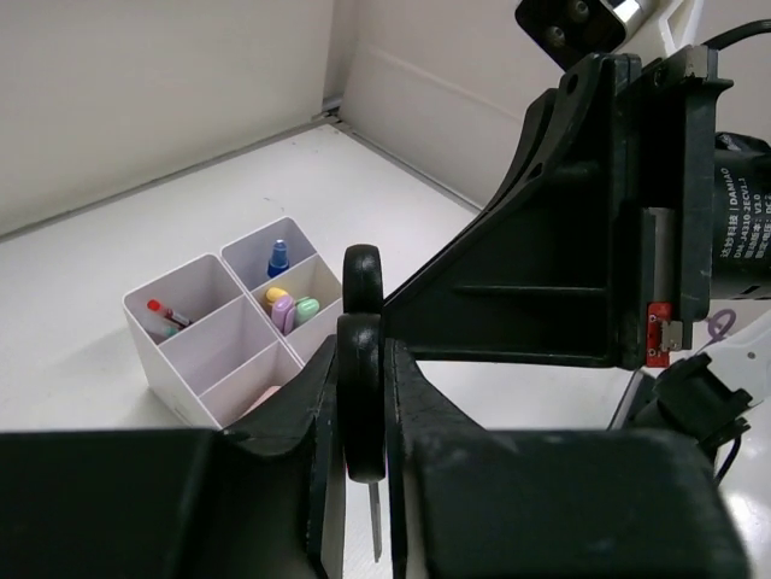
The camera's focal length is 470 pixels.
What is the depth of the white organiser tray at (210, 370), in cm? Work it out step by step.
Actual span ≈ 14.3 cm
Edges: (204, 254), (270, 385)
Span in pixels = √((270 − 204)² + (385 − 254)²) = 147 px
Distance from the camera = focal length × actual span / span in pixels = 470 × 14.3 / 147 = 45.7 cm
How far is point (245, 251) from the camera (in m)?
0.48
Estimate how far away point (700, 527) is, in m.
0.03
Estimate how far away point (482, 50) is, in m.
0.77
